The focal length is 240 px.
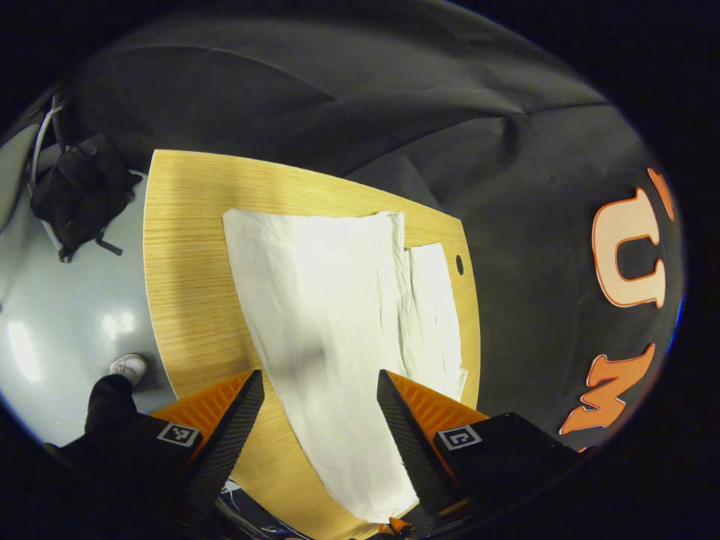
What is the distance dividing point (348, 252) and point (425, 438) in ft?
0.667

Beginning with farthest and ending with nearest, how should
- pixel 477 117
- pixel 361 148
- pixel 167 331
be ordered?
pixel 361 148, pixel 477 117, pixel 167 331

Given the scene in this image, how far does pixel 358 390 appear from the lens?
21.7 centimetres

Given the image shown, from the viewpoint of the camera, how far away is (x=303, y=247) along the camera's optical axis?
0.671 ft

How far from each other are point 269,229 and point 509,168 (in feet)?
2.223

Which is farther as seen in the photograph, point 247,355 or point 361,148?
point 361,148

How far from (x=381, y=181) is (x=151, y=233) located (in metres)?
0.697

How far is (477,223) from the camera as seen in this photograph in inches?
25.78

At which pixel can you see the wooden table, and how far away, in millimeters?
[187,247], 133 millimeters

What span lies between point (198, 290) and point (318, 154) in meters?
0.624

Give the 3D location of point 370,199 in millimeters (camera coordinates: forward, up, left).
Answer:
(303, 105, -15)

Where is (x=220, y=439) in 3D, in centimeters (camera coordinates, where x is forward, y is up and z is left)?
(5.2, -6.7, 4.5)

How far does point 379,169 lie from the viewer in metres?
0.688

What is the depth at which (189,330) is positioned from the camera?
12.3 centimetres

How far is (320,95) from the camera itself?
1.239 feet

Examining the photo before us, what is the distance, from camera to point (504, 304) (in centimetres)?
63.4

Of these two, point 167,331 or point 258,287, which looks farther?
point 258,287

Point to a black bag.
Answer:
[82, 187]

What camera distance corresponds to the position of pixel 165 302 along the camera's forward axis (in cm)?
11.4
